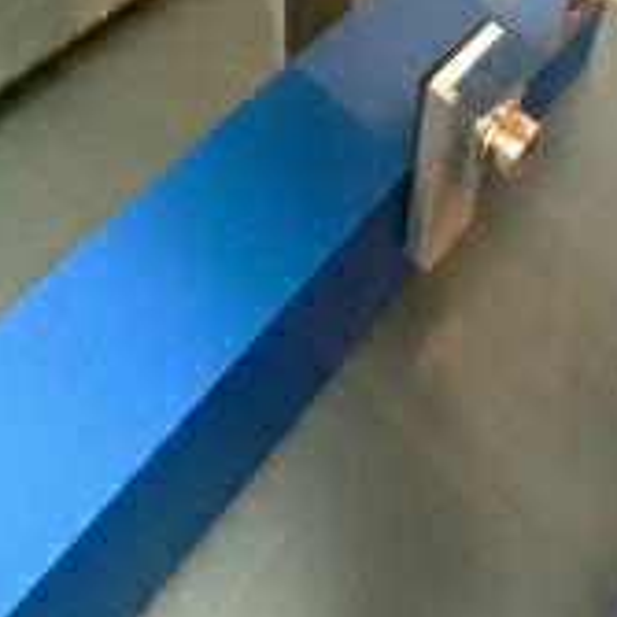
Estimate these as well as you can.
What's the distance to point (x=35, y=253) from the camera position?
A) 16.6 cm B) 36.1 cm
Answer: A
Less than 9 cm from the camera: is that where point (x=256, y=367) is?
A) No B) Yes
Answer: A
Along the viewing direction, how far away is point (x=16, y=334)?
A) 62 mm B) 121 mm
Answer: B
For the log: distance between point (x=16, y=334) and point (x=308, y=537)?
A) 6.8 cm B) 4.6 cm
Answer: A
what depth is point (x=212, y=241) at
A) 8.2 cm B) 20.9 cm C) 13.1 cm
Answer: C
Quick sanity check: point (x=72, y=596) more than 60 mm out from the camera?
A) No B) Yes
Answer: B
